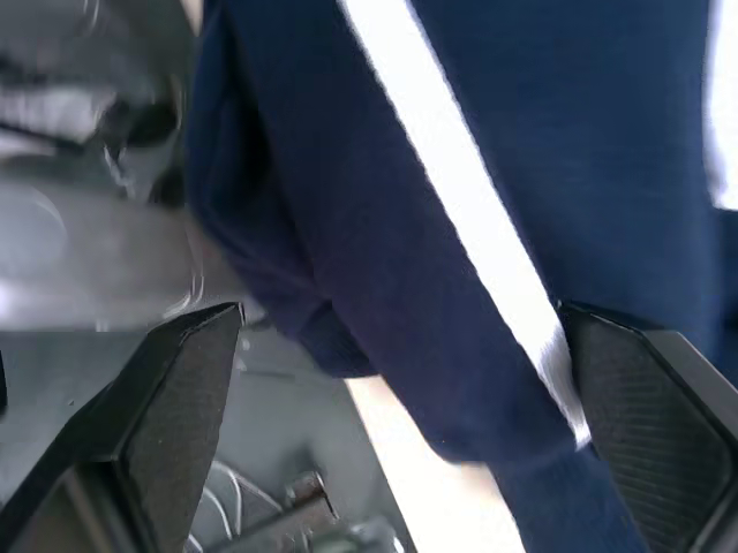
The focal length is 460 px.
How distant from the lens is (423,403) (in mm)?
106

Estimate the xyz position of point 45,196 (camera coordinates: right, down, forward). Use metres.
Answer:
(-0.203, -0.051, 0.288)

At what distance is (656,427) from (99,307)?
0.319m

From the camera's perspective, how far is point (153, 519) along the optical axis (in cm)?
6.4

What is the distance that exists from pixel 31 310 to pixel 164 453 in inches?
10.52

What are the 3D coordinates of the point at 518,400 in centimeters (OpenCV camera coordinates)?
(3.2, 2.6, 9.3)

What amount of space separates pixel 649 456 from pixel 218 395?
0.078 metres

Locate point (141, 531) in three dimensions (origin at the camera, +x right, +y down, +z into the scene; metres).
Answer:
(-0.030, 0.035, 0.061)

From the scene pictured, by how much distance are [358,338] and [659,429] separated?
0.065 meters

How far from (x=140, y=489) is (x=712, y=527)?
78 mm

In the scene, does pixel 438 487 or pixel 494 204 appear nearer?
pixel 494 204

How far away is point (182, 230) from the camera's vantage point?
0.359m

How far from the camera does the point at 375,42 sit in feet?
0.293

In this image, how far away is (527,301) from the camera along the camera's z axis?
90 millimetres

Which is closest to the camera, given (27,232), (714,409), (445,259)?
(714,409)

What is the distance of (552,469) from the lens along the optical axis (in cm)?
10.1

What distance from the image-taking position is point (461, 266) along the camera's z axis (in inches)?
3.47

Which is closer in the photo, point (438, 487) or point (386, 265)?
point (386, 265)

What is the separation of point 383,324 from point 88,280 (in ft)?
0.873

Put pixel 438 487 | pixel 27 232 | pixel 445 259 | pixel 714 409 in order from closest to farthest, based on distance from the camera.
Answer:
pixel 714 409 → pixel 445 259 → pixel 438 487 → pixel 27 232

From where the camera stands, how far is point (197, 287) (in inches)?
14.08

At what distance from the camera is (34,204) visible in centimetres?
28.0
